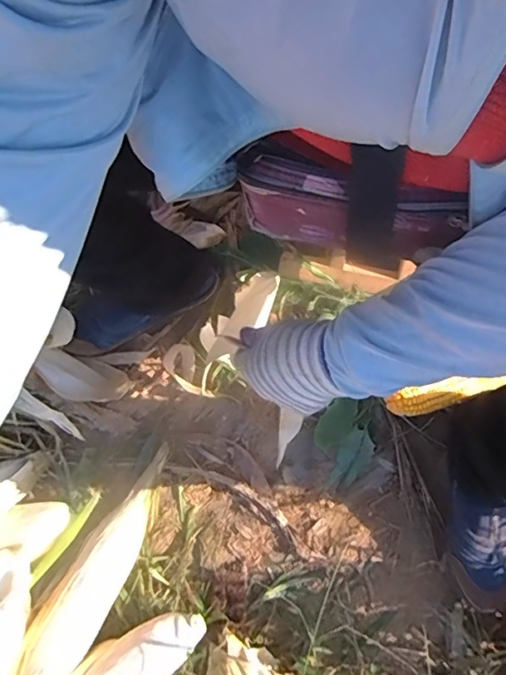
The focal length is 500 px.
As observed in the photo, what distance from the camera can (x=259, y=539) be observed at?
2.096 feet

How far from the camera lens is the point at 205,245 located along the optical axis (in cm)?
68.8

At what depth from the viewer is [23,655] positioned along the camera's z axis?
22.60 inches

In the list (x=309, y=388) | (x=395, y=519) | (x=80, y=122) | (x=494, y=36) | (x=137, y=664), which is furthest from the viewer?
(x=395, y=519)

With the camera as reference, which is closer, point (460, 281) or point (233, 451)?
point (460, 281)

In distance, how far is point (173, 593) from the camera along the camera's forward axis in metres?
0.625

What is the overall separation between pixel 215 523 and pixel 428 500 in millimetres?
272

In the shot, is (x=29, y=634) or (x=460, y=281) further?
(x=29, y=634)

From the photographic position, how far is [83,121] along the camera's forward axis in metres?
0.237

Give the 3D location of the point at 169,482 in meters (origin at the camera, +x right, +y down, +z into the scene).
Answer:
(-0.108, 0.189, 0.663)

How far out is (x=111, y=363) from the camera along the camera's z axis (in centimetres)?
66.7

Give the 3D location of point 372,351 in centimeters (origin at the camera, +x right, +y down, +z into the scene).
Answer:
(8.1, 0.9, 33.2)

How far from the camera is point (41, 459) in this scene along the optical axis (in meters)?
0.640

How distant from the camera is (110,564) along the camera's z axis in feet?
1.990

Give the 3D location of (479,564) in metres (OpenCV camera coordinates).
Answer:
(0.257, 0.257, 0.559)

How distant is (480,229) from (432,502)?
435mm

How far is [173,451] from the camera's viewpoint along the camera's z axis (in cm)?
65.9

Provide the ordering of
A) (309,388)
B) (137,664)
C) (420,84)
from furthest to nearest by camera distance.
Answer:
(137,664) → (309,388) → (420,84)

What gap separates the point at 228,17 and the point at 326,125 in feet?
0.186

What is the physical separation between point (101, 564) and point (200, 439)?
0.182 metres

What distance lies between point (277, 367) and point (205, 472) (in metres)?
0.313

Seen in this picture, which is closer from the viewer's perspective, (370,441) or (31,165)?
(31,165)

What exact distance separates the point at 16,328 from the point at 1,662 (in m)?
0.460
